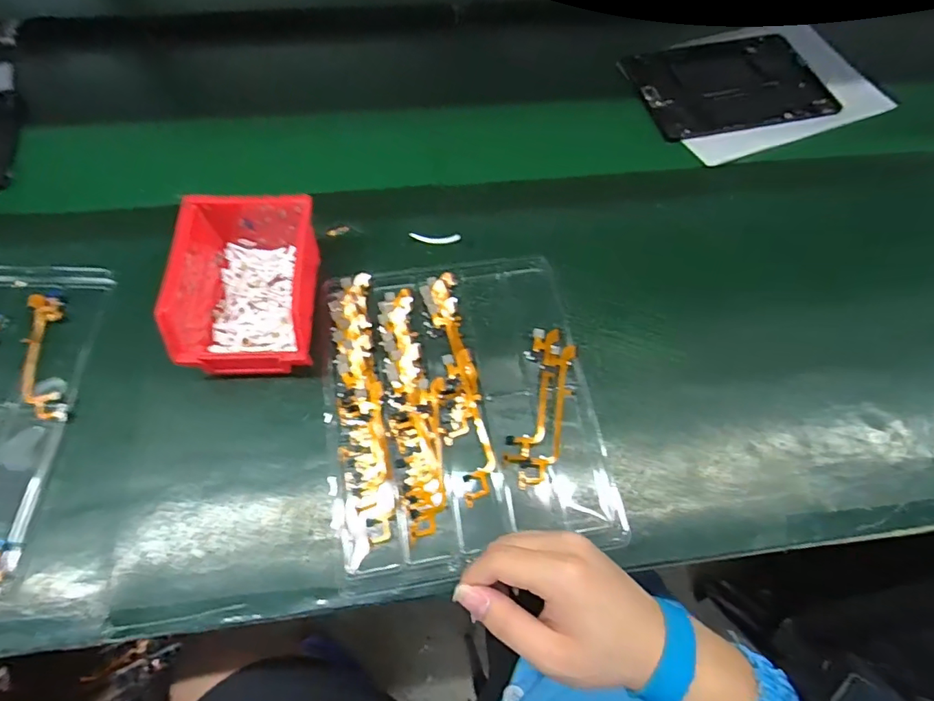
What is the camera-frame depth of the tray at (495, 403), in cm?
42.7
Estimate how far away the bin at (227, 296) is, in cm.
43.0
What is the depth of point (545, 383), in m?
0.427
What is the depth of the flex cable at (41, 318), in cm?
43.0
